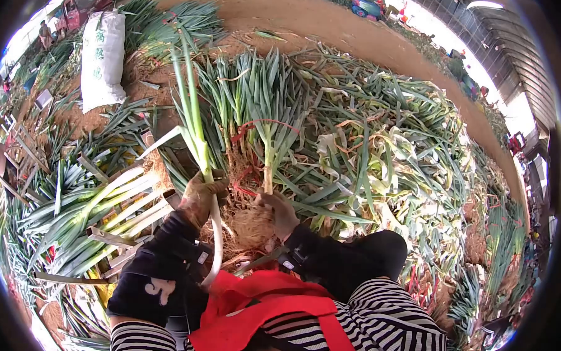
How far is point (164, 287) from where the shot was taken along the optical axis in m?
0.233

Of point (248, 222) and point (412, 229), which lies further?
point (412, 229)

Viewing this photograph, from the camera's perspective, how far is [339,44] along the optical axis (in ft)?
6.079

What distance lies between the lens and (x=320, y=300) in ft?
0.868

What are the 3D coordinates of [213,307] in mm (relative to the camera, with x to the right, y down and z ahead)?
(-143, 293, 327)

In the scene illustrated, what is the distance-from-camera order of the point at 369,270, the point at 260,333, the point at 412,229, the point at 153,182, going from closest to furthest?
the point at 260,333 < the point at 369,270 < the point at 153,182 < the point at 412,229

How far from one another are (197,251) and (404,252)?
500 millimetres

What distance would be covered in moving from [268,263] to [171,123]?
34.66 inches

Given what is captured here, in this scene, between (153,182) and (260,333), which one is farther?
(153,182)

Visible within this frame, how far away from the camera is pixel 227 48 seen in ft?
4.277

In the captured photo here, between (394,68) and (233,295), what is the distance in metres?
3.136

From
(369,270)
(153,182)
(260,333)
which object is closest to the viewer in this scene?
(260,333)

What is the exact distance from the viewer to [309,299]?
269mm

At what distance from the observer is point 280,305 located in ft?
0.802

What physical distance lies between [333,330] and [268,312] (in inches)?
3.81

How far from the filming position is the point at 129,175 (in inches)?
21.78

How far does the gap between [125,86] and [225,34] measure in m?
1.055

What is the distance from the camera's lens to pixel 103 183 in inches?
20.24

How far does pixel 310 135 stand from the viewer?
102.9 cm

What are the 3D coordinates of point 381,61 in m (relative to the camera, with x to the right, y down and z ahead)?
(1.418, -1.538, 2.005)

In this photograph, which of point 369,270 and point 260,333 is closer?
point 260,333

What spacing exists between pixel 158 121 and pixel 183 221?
2.953 ft

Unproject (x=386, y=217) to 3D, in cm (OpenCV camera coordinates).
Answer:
(52.0, 20.7, 81.7)
